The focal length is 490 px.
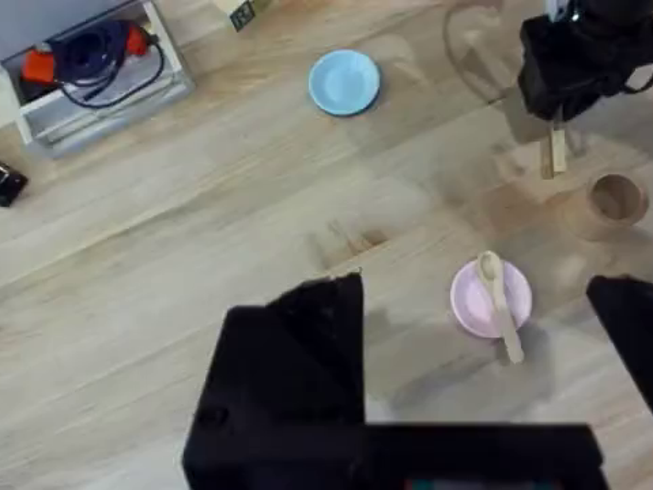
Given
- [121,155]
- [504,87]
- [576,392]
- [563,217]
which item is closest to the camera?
[576,392]

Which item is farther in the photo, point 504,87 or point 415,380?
point 504,87

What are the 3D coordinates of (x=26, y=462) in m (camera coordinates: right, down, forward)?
(-0.298, 0.217, 0.517)

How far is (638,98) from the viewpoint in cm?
50.9

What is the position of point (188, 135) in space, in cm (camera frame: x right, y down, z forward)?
(-15.4, -12.3, 57.4)

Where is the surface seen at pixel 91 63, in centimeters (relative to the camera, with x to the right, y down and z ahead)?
(-25.0, -19.5, 55.4)

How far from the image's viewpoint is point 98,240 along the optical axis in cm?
56.0

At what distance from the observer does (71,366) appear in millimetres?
533

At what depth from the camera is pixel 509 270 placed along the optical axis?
48.0 cm

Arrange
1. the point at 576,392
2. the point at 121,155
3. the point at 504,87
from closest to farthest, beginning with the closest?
the point at 576,392 < the point at 504,87 < the point at 121,155

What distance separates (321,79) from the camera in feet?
1.84

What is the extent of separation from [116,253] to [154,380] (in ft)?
0.47

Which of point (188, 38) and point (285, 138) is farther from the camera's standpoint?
point (188, 38)

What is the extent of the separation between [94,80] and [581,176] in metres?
0.53

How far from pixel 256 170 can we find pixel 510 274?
29.1cm

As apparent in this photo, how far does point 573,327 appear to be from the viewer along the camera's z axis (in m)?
0.47

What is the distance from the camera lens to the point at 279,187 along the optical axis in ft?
1.79

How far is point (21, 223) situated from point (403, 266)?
0.42 metres

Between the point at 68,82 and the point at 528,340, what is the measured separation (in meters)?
0.55

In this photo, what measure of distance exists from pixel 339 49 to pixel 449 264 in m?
0.28

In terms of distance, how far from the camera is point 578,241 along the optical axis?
486 millimetres

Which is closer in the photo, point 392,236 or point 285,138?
point 392,236

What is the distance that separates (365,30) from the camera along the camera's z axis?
573mm
